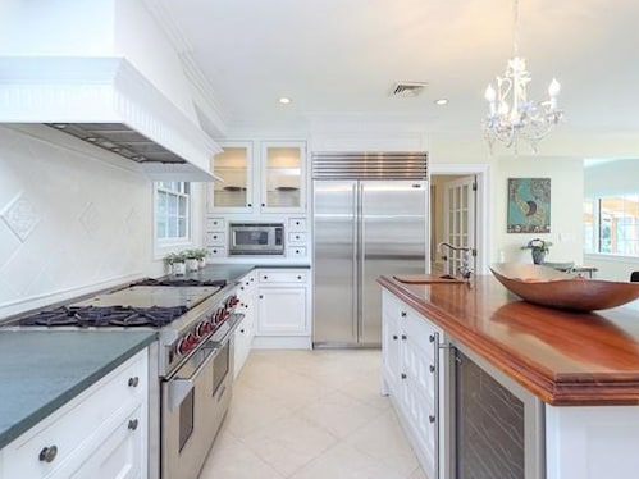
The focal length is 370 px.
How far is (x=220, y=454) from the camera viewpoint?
2.16 m

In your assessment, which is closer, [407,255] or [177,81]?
[177,81]

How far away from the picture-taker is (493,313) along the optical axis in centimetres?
141

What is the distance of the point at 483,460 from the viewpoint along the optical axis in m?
1.32

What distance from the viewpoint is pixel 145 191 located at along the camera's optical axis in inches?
108

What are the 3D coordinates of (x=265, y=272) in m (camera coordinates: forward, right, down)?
(4.14, -0.61, 0.36)

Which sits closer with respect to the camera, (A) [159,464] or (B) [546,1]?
(A) [159,464]

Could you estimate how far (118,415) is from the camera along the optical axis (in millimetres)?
1171

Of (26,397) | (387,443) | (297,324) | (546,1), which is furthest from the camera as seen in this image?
(297,324)

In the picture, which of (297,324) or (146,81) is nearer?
(146,81)

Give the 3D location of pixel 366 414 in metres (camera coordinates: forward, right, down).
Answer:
(2.67, 0.33, 1.22)

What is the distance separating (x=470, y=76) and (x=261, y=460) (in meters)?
3.06

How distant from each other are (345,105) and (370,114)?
41 centimetres

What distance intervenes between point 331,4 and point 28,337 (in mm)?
2039

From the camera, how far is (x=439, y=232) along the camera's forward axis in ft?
21.4

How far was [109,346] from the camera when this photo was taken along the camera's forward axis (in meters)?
1.21

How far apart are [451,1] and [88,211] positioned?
2257mm

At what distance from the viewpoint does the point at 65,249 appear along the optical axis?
1.85m

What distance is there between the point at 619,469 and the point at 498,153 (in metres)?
4.61

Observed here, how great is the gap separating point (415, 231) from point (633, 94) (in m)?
2.27

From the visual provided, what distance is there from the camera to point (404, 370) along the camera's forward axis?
2246 mm

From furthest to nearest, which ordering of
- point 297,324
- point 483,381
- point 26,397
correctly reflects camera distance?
point 297,324 → point 483,381 → point 26,397

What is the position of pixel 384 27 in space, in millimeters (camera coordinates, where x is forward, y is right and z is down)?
(2178, 382, -1251)
